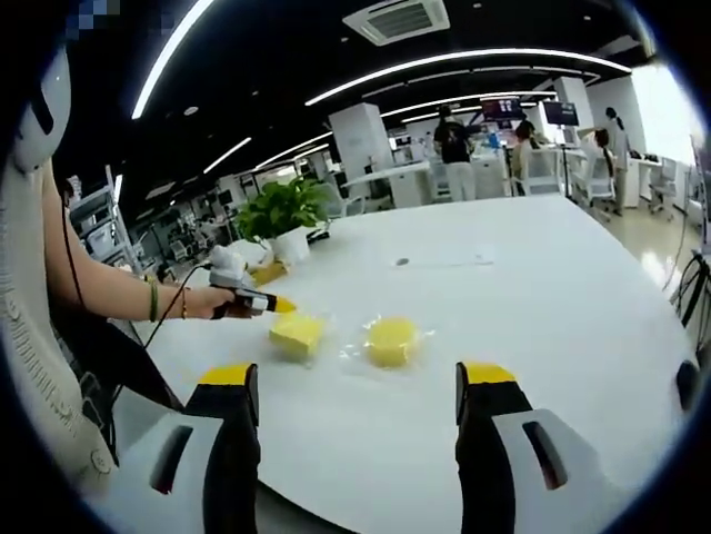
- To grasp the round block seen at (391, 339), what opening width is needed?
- 8.2 cm.
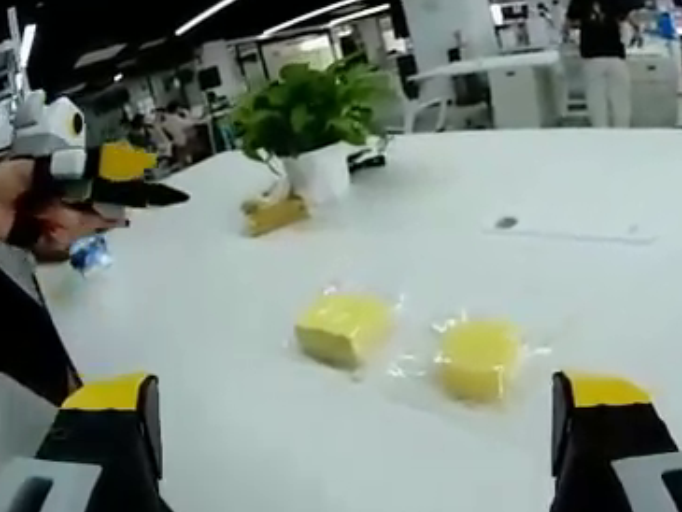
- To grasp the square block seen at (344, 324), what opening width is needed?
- 10.4 cm.
